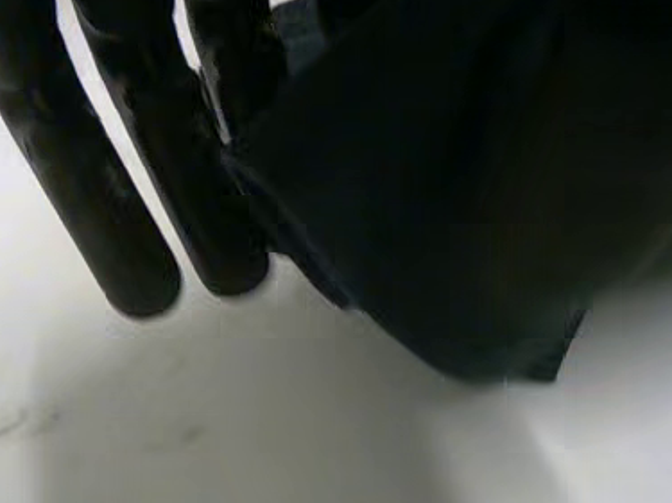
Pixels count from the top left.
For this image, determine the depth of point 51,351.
Around 19.5 centimeters.
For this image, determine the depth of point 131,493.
Around 15.0 centimeters.
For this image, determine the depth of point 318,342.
Around 17.8 centimeters.
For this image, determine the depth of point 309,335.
Around 18.1 centimeters.
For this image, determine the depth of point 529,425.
Around 14.8 centimeters.
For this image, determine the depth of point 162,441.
Around 16.1 centimeters.
